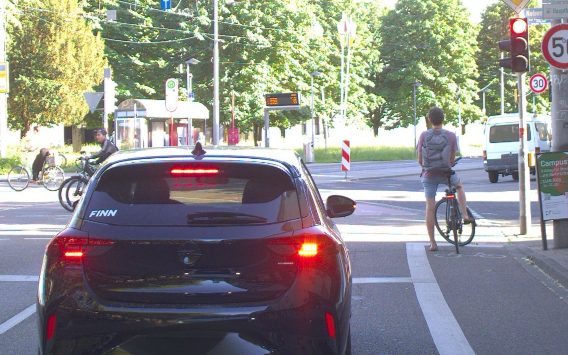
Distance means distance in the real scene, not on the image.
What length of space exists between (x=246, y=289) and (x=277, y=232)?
1.15 ft

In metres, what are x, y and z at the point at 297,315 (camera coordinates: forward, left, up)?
(6.93, -0.07, -0.69)

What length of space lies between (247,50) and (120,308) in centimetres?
6970

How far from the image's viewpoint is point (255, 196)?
7330 millimetres

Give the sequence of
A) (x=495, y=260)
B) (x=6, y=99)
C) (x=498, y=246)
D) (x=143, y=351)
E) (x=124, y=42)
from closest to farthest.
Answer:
1. (x=143, y=351)
2. (x=495, y=260)
3. (x=498, y=246)
4. (x=6, y=99)
5. (x=124, y=42)

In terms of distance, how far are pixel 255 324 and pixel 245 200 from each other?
0.74 m

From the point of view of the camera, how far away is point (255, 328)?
22.7 ft

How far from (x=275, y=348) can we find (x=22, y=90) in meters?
49.2

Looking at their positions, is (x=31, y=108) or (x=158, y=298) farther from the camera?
(x=31, y=108)

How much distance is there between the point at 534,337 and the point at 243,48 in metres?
67.2

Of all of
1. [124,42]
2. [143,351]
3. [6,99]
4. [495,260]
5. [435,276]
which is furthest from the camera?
[124,42]

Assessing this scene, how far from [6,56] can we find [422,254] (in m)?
40.6

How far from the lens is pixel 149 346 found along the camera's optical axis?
6.94 metres

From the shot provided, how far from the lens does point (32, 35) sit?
63914 millimetres

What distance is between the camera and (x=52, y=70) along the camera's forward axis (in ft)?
208

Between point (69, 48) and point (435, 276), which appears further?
point (69, 48)

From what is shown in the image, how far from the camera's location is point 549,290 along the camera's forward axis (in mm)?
13474

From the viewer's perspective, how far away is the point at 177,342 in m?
6.94

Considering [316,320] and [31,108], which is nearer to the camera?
[316,320]

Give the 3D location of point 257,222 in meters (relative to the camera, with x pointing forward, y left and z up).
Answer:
(7.04, 0.14, -0.23)

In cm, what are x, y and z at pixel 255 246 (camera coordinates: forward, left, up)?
(695, 14, -35)

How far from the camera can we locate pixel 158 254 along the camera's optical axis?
22.8 feet

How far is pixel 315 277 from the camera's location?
6995 millimetres
